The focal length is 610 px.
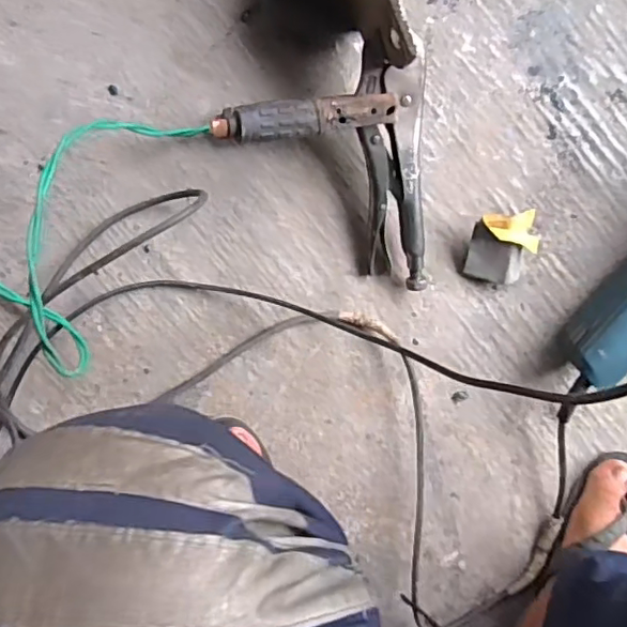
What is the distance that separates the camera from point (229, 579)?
173 millimetres

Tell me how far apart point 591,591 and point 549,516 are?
94 mm

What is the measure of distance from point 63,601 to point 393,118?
399mm

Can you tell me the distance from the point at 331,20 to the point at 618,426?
18.27 inches

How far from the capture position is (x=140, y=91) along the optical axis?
0.474 metres

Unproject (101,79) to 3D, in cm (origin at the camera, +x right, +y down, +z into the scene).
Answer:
(-17.3, -19.0, 46.5)

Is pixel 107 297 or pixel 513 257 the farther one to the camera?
pixel 513 257

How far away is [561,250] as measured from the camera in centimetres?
58.0

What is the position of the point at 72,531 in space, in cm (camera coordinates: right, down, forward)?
(-6.6, 5.8, 17.3)

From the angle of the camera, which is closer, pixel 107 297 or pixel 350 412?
pixel 107 297

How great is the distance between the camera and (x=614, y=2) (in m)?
0.554

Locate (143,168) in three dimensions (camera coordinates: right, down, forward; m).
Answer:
(-0.141, -0.121, 0.488)

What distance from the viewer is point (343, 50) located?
50.6cm

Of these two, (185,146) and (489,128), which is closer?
(185,146)

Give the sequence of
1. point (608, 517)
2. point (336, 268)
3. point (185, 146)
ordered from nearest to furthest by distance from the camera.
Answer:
point (185, 146) < point (336, 268) < point (608, 517)

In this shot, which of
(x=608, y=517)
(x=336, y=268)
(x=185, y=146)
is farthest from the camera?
(x=608, y=517)

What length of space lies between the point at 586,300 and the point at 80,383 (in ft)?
1.488

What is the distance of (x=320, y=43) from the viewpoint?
19.53 inches

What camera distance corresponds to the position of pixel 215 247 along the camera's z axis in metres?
0.511

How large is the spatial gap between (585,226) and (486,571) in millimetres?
329

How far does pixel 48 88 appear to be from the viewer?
458 millimetres

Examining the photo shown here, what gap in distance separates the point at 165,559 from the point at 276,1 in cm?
44.4

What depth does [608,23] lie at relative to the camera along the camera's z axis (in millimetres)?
555
